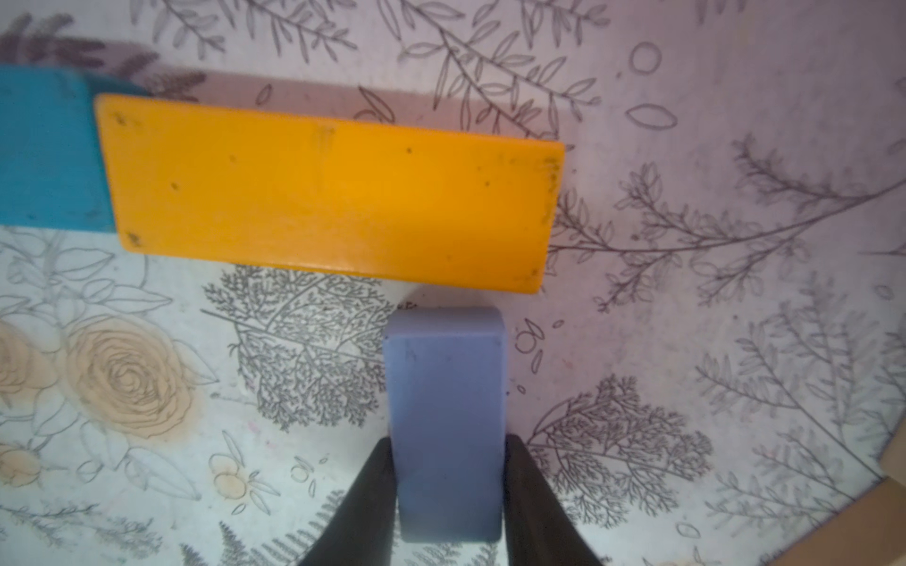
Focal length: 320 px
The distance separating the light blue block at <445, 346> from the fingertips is 0.041 meters.
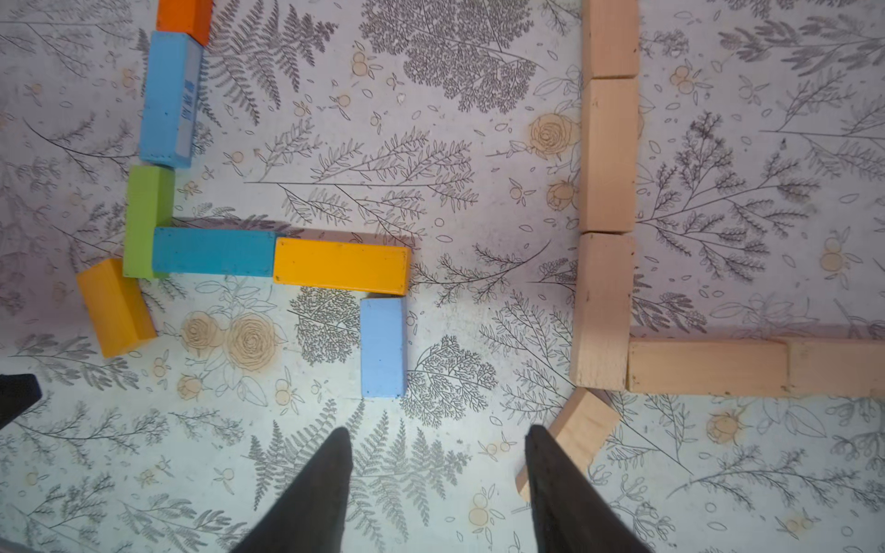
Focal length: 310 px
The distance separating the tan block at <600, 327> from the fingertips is 0.141 meters.
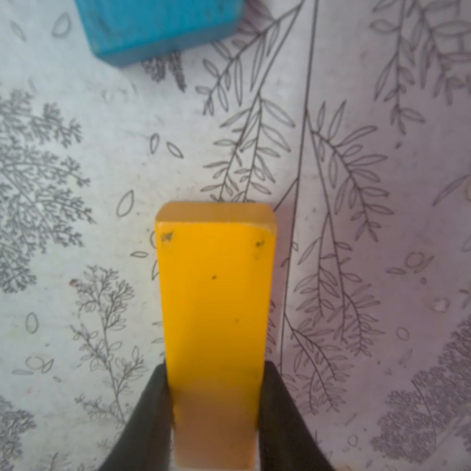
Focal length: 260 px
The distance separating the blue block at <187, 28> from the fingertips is 0.098 meters.
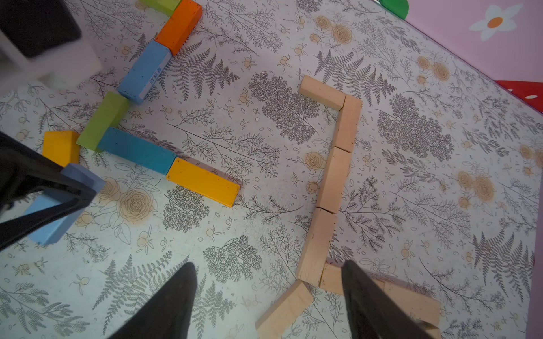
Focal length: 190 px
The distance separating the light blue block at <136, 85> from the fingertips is 0.286 meters.
